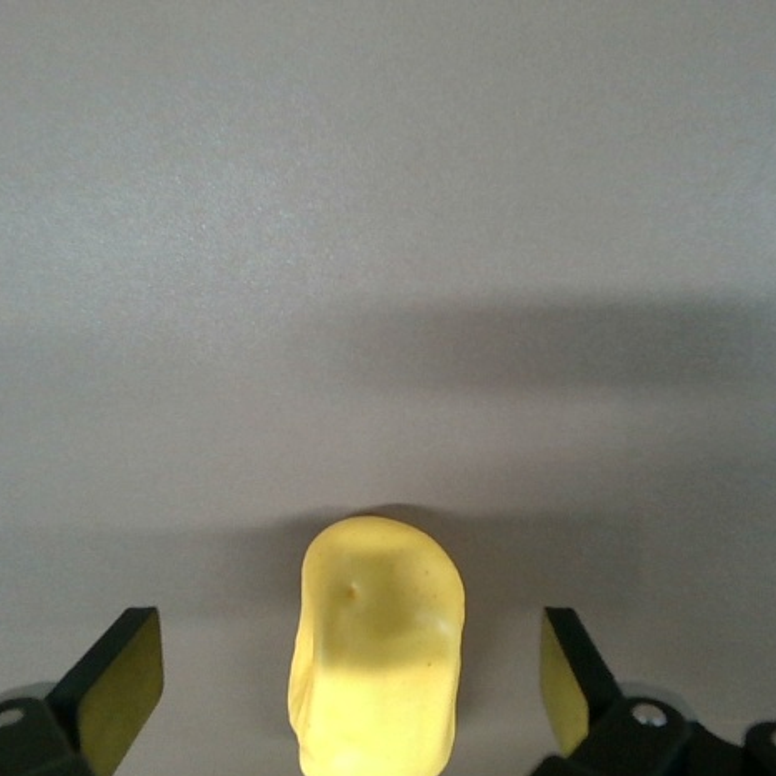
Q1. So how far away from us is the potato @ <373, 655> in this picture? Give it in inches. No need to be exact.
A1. around 7 inches

